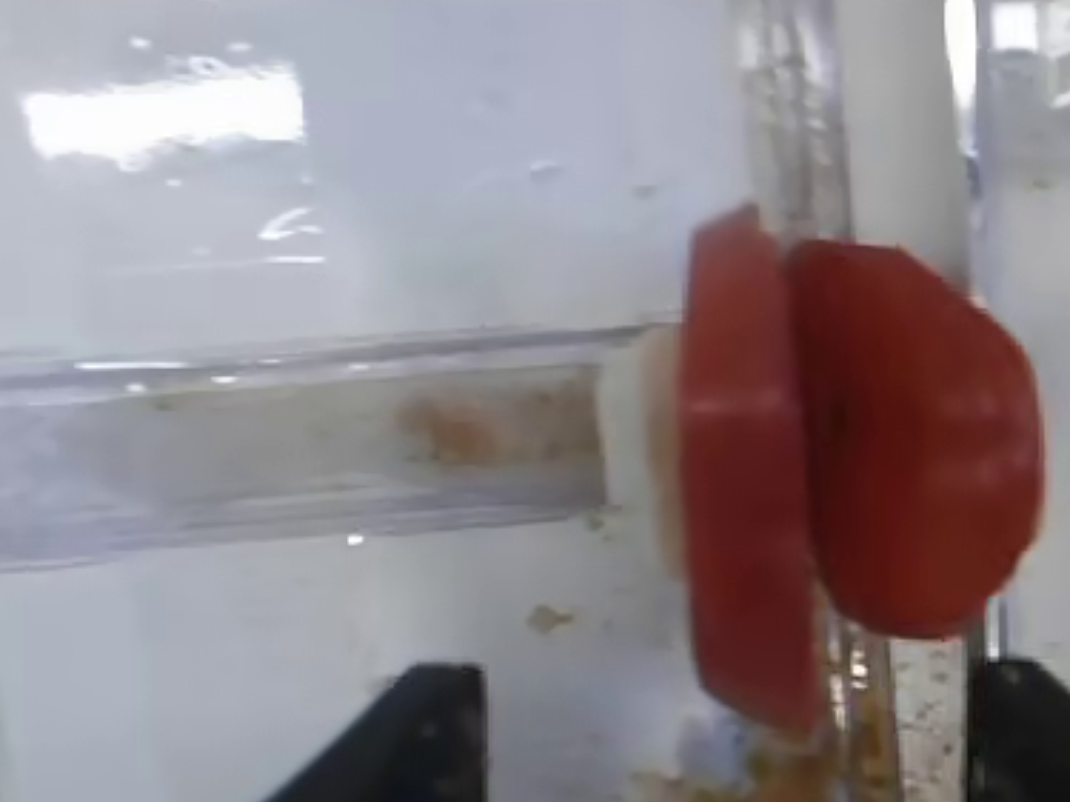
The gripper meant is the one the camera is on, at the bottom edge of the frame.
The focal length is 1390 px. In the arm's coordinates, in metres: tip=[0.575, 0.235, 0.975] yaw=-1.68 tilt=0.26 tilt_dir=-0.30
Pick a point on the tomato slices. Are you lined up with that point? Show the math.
Tomato slices: at (857, 463)
Going straight down, the gripper lands at: (692, 571)
Error right in the image ≈ 0.025 m
Error up in the image ≈ 0.015 m
Image right, in the arm's axes = (cos(yaw), sin(yaw)) = (cos(-1.68), sin(-1.68)) = (-0.109, -0.994)
Image up, in the arm's axes = (-sin(yaw), cos(yaw)) = (0.994, -0.109)
Move = error right × image right + error up × image up = 0.025 × (-0.109, -0.994) + 0.015 × (0.994, -0.109) = (0.012, -0.026) m
Goal = tip + move = (0.575, 0.235) + (0.012, -0.026) = (0.587, 0.209) m
Length of the move = √(0.012² + (-0.026)²) = 0.029 m
Lined up (within 0.02 m)? 0.029 ≥ 0.02, so no
